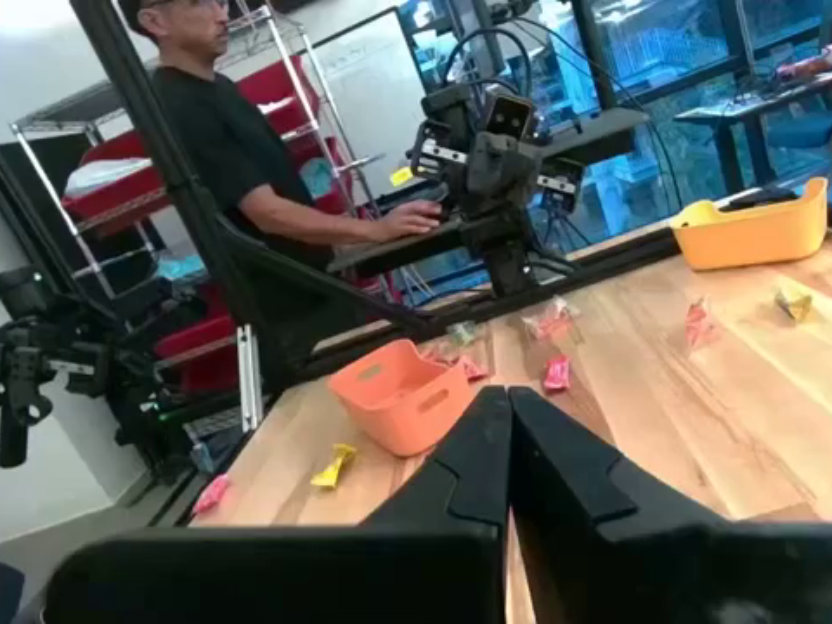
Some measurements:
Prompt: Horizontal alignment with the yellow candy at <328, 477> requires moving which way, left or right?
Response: left

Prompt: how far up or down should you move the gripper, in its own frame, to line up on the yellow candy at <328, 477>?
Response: 26.0 centimeters down

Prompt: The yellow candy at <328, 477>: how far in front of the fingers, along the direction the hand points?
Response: 32.6 centimeters

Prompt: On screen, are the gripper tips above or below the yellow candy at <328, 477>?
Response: above

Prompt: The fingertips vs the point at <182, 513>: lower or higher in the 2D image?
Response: higher

